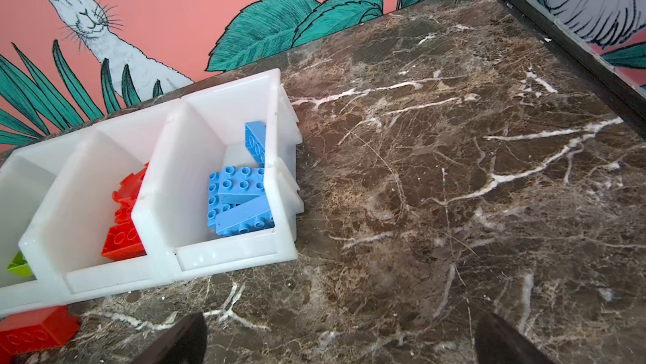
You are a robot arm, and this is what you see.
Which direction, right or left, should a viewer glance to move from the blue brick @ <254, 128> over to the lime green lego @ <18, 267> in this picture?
left
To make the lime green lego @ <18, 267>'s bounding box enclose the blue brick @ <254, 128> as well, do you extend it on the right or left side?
right
